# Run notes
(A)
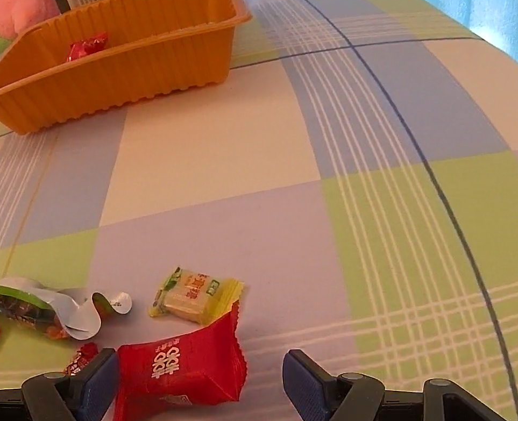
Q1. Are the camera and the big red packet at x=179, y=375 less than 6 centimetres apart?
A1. No.

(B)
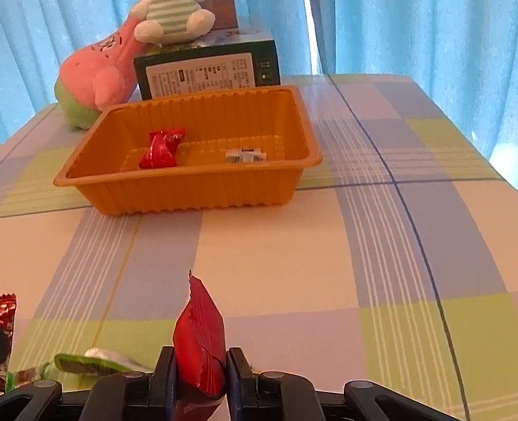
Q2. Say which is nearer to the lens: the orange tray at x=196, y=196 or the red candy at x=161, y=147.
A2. The orange tray.

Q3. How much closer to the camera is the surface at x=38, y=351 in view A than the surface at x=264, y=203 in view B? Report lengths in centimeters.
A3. 23.5 centimetres.

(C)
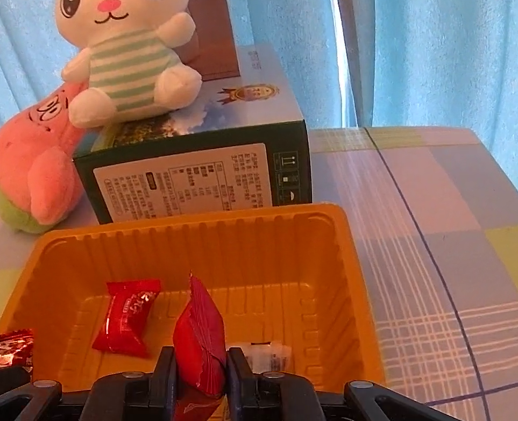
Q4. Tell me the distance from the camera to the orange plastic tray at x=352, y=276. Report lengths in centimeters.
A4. Around 26.1 centimetres.

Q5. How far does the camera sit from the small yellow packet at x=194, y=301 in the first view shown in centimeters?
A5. Around 18.9 centimetres.

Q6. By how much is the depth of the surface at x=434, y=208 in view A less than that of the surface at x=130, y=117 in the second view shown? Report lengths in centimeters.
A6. 31.2 centimetres.

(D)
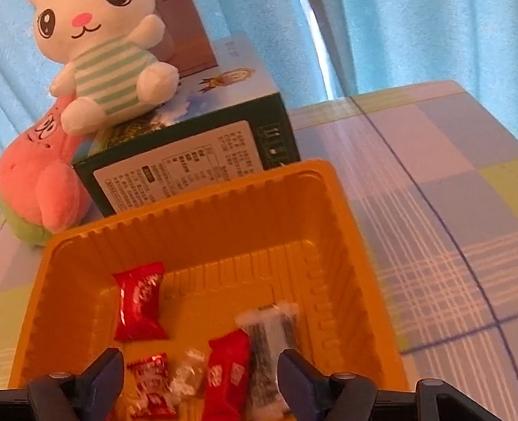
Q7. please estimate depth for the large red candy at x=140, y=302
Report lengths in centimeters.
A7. Around 31.2 centimetres.

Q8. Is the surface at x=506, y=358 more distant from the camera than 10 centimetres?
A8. Yes.

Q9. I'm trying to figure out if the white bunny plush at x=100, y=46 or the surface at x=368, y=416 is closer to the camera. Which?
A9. The surface at x=368, y=416.

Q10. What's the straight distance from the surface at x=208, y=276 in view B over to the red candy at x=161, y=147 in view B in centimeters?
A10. Around 20.8 centimetres.

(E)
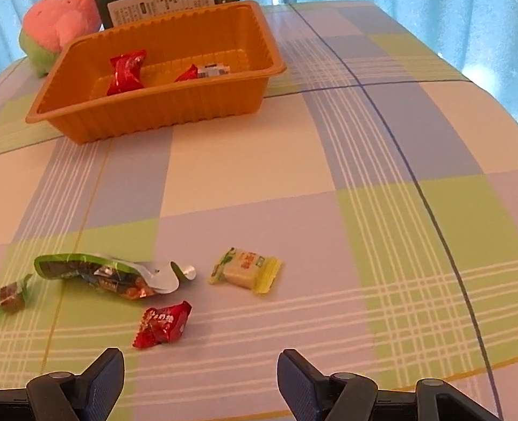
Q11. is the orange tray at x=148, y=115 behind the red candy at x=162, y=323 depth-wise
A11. Yes.

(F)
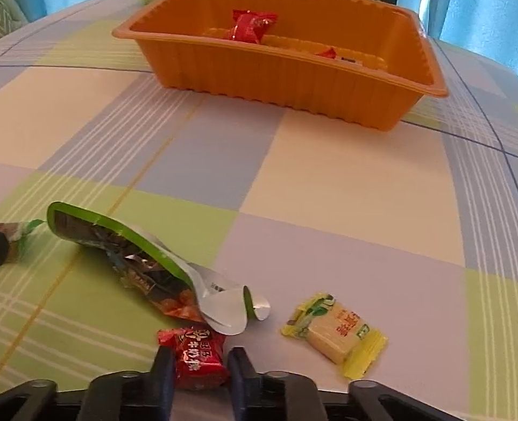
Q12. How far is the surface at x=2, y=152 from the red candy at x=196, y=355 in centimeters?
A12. Around 24.3 centimetres.

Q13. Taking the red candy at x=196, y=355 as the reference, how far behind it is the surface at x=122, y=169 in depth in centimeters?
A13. Around 12.2 centimetres.

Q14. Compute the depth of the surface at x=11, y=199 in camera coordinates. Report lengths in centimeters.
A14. Around 22.9 centimetres.

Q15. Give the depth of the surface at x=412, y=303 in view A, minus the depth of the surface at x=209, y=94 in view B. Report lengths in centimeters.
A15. -35.1 centimetres.

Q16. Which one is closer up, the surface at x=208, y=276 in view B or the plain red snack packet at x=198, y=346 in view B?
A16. The plain red snack packet at x=198, y=346 in view B.

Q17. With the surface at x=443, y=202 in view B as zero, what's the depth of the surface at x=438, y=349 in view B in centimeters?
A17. Around -14.3 centimetres.

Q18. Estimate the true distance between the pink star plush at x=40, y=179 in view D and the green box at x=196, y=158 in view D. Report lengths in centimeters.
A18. Around 20.2 centimetres.

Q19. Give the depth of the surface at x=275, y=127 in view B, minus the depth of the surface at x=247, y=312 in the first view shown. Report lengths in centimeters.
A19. 35.1 centimetres.

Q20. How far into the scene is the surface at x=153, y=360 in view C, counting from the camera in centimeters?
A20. Around 29.2 centimetres.

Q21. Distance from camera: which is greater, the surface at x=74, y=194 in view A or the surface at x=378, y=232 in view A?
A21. The surface at x=74, y=194 in view A.

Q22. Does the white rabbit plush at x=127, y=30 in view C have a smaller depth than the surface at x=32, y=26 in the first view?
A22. Yes.

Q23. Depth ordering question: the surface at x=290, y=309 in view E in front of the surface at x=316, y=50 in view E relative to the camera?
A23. Yes.

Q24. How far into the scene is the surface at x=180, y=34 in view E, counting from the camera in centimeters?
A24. Around 51.1 centimetres.

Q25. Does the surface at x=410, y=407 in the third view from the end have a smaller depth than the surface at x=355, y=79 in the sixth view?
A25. Yes.

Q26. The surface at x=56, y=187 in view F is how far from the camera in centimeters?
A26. Around 24.2 centimetres.

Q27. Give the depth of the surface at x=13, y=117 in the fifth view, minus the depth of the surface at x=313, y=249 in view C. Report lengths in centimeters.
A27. 19.5 centimetres.

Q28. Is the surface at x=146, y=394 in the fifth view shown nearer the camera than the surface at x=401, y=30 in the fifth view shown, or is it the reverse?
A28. The surface at x=146, y=394 in the fifth view shown.

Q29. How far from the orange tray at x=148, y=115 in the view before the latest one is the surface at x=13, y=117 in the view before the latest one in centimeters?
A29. Around 27.7 centimetres.

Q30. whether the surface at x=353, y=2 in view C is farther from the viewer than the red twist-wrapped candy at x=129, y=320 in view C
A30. Yes.

